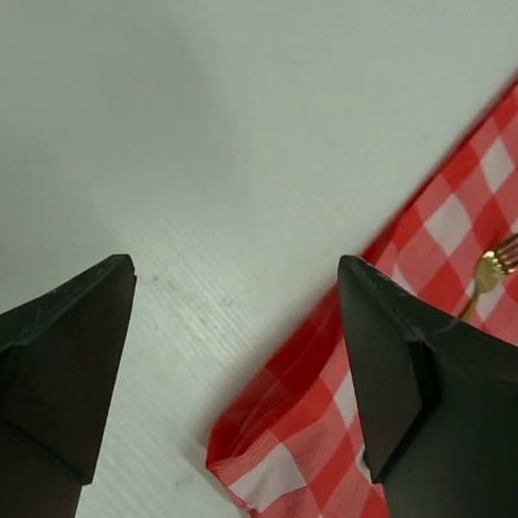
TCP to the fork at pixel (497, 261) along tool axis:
11cm.
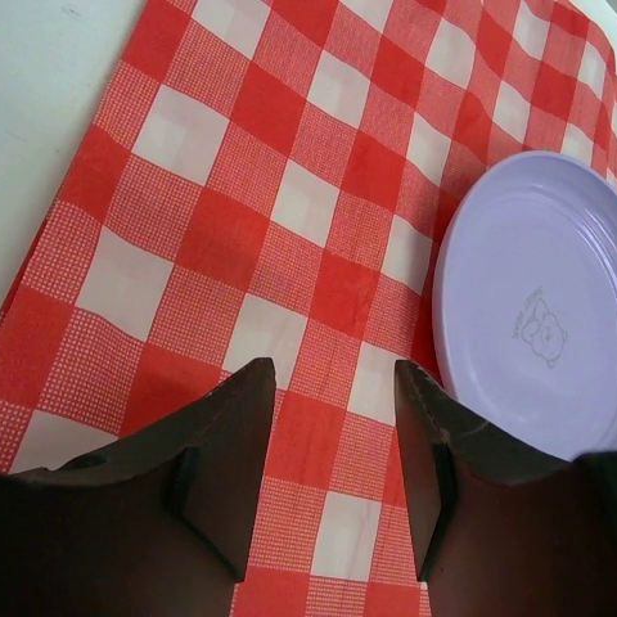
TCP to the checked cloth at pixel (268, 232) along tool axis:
8cm.
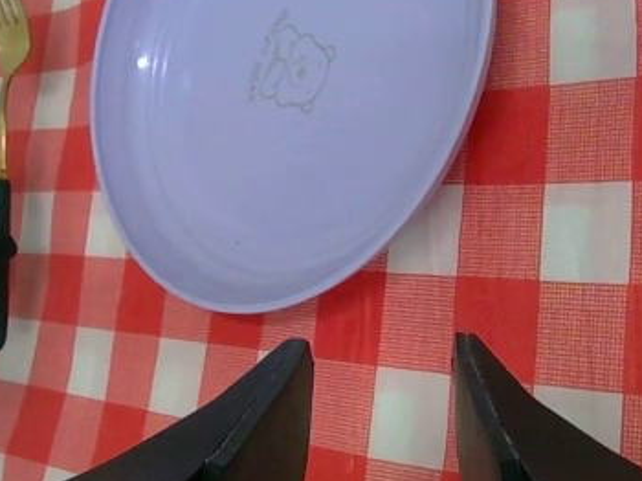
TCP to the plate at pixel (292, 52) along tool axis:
17cm.
